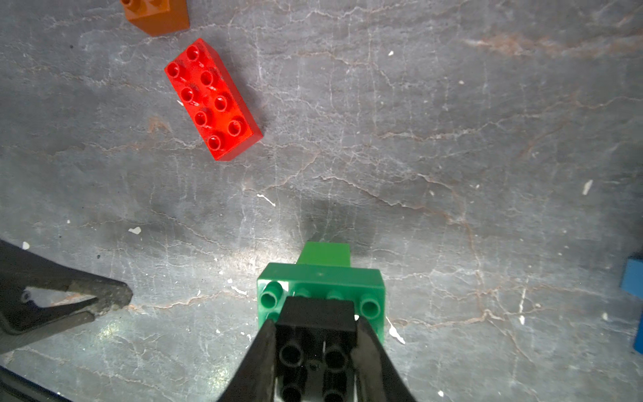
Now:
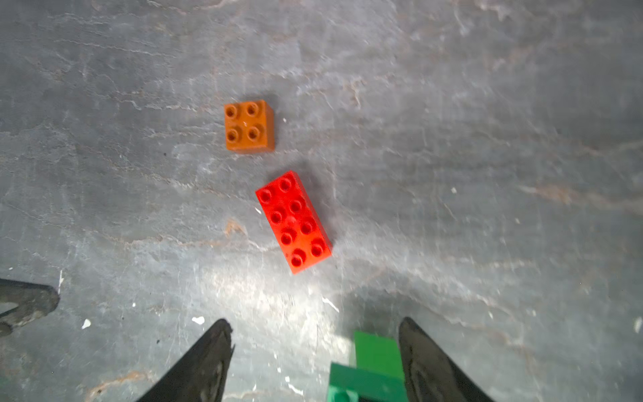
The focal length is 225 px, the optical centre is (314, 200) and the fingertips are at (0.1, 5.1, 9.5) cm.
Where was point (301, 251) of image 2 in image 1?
[218, 132]
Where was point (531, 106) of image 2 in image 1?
out of view
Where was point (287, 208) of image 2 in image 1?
[198, 82]
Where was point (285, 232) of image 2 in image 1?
[198, 112]
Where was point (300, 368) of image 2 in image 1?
[241, 269]
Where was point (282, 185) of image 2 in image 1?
[189, 54]
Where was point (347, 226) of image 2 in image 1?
[277, 110]
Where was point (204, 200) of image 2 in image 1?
[122, 97]
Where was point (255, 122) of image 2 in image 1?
out of view
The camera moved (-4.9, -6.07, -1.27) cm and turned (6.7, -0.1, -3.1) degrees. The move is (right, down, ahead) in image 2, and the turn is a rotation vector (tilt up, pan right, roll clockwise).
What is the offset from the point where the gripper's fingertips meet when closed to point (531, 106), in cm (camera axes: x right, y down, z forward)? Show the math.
Same point in image 1: out of view, so can't triangulate
Depth ~ 15.6 cm
Right of the camera ~ 15.1 cm
Down from the camera ~ -6.1 cm
Offset = (right, down, depth) - fingertips = (15.1, -6.1, 15.6) - (0.1, 5.1, 9.5) = (15.0, -11.2, 6.1) cm
Would the fingertips close on that exact spot? no
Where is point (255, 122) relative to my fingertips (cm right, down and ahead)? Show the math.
Same point in image 1: out of view, so can't triangulate
Depth ~ 16.5 cm
Right of the camera ~ -4.4 cm
Down from the camera ~ -5.3 cm
Offset = (right, down, depth) - fingertips = (-4.4, -5.3, 16.5) - (0.1, 5.1, 9.5) = (-4.5, -10.4, 7.0) cm
Would the fingertips close on that exact spot? no
